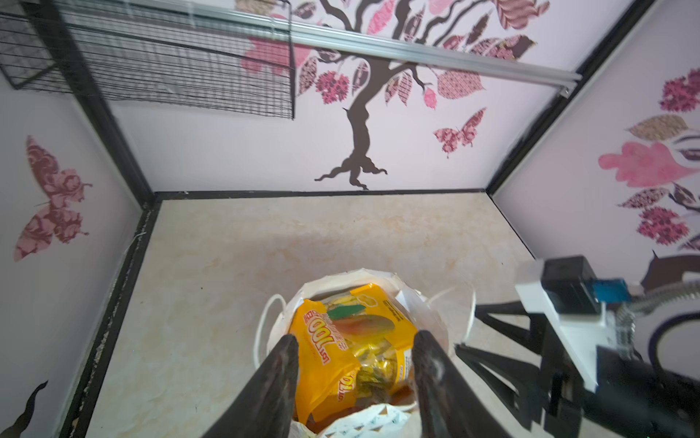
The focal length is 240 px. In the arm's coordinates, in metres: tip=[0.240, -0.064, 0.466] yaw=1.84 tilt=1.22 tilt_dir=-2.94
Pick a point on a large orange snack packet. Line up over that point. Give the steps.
Large orange snack packet: pixel (353, 330)
Where the gripper would land: (312, 415)
Offset right in the image ≈ 0.044 m
Offset up in the image ≈ 0.081 m
Image right, in the arm's axes = (cos(yaw), sin(yaw)) = (cos(1.84), sin(1.84)) = (-0.266, 0.964)
Image up, in the arm's axes = (-sin(yaw), cos(yaw)) = (-0.964, -0.266)
Move = offset right × image right + offset up × image up = 0.044 × (-0.266, 0.964) + 0.081 × (-0.964, -0.266) = (-0.090, 0.021) m
Target = tip + move = (0.240, -0.064) + (-0.090, 0.021) = (0.150, -0.043) m
Distance to move = √((-0.090)² + 0.021²) = 0.092 m
Lined up before the move (within 0.02 m)? 0.092 ≥ 0.02, so no
